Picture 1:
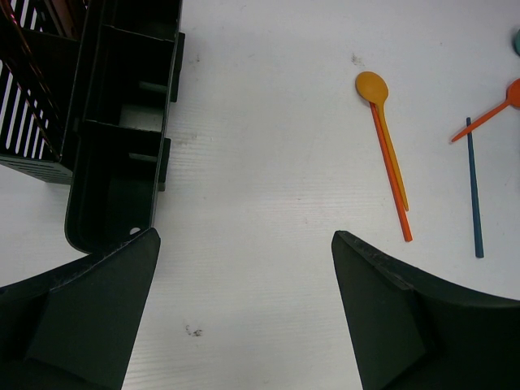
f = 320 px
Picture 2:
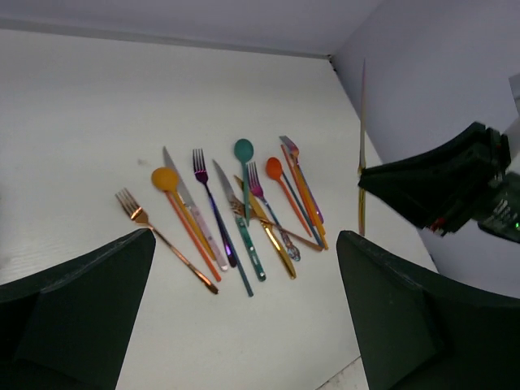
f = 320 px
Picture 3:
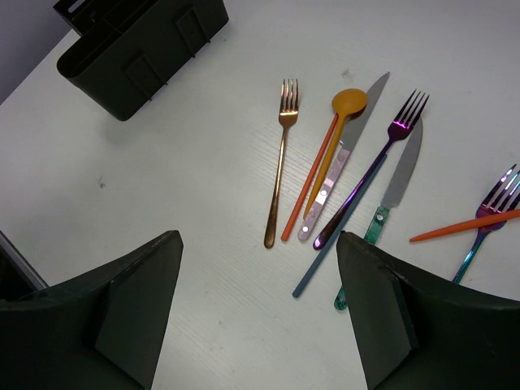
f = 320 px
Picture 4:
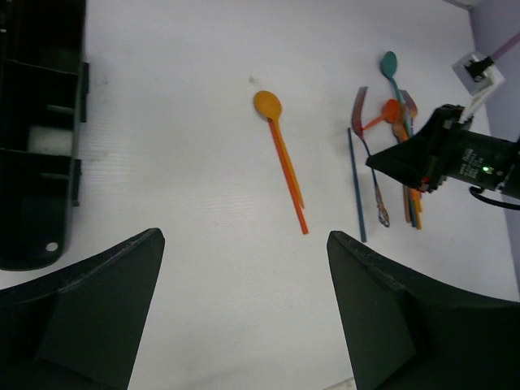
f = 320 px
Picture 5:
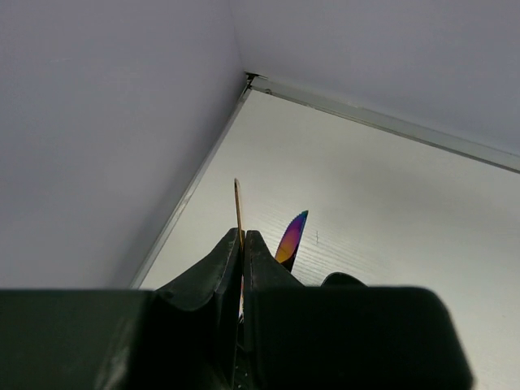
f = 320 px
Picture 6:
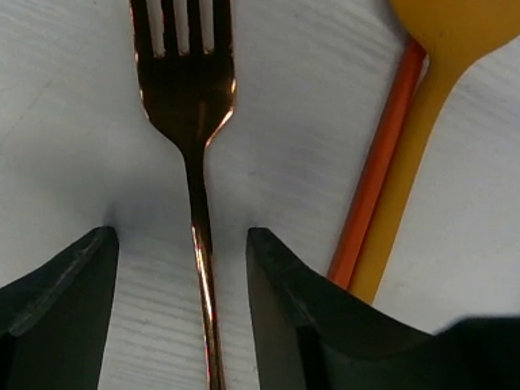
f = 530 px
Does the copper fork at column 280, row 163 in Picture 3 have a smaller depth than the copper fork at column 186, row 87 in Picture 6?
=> No
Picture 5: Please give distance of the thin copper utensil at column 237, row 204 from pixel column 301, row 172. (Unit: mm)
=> 104 millimeters
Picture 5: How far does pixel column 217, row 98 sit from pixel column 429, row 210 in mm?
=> 354 millimeters
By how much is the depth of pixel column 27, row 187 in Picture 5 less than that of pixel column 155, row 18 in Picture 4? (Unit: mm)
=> 110 millimeters
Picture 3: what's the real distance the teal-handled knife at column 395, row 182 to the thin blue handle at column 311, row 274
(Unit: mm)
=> 134 millimeters
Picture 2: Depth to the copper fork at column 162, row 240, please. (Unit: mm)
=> 479 millimeters
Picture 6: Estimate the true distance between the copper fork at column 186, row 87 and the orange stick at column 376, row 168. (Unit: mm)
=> 55 millimeters
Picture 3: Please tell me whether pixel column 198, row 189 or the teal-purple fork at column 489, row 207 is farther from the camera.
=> Pixel column 198, row 189
